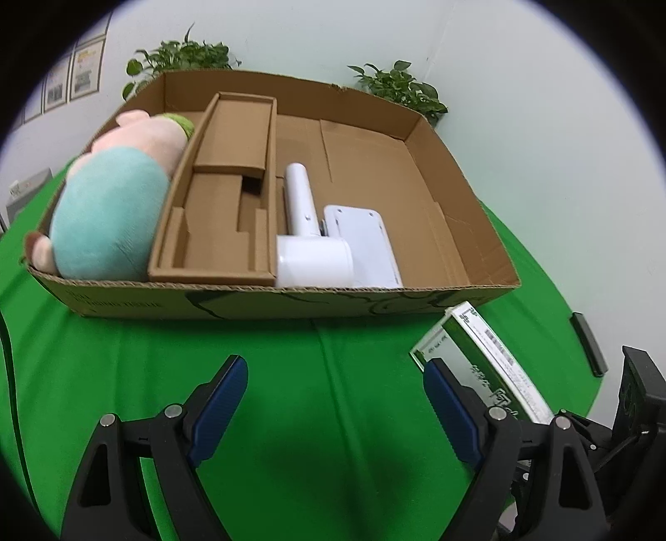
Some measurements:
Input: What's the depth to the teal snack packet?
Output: I can't spot any teal snack packet.
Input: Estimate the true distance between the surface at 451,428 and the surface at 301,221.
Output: 7.6 inches
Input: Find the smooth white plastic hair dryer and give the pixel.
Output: 308,237
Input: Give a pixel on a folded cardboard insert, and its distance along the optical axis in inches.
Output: 220,199, 7.9 inches
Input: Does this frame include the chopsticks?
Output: No
